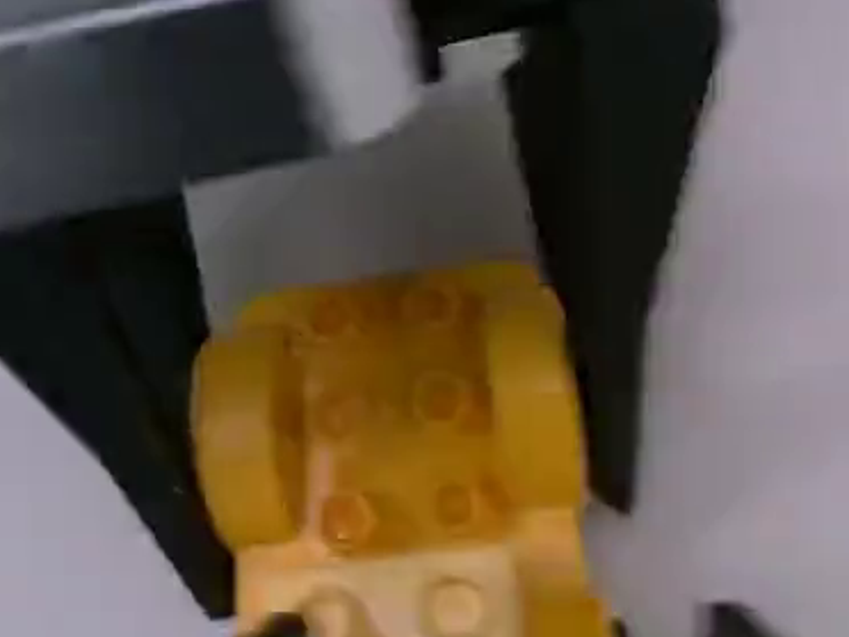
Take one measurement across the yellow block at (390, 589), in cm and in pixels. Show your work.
Real span ≈ 4.8 cm
Edges: (241, 614), (583, 557)
Apparent span = √((583 − 241)² + (614 − 557)²) = 347 px
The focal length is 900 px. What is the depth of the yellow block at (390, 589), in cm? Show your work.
Depth = focal length × real span / apparent span = 900 × 4.8 / 347 = 12.4 cm
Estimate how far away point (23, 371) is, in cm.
11.4
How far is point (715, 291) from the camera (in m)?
0.168
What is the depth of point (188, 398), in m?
0.144
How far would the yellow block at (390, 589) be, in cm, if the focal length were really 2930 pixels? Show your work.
Depth = focal length × real span / apparent span = 2930 × 4.8 / 347 = 40.5 cm
